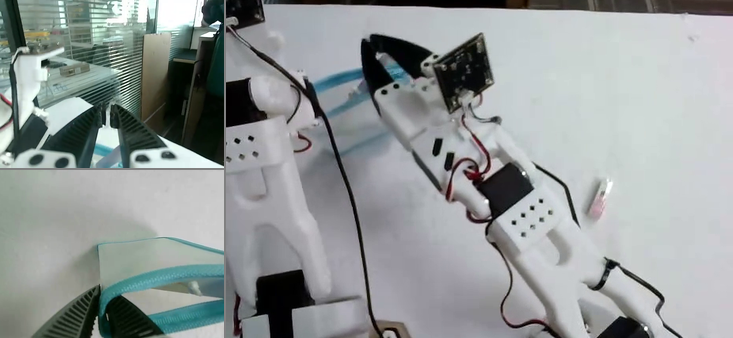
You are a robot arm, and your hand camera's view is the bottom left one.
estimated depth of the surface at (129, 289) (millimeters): 113
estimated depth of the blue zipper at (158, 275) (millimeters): 111
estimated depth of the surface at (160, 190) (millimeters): 309
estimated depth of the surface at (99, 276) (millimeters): 288
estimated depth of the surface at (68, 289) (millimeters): 282
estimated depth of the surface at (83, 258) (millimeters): 289
